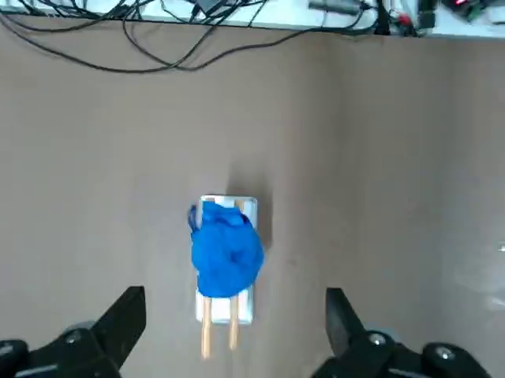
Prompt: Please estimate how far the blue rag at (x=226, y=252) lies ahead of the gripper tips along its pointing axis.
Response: 0.266 m

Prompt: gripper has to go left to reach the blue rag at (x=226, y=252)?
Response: Yes

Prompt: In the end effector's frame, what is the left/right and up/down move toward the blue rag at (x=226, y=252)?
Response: Left 0.034 m, down 0.066 m

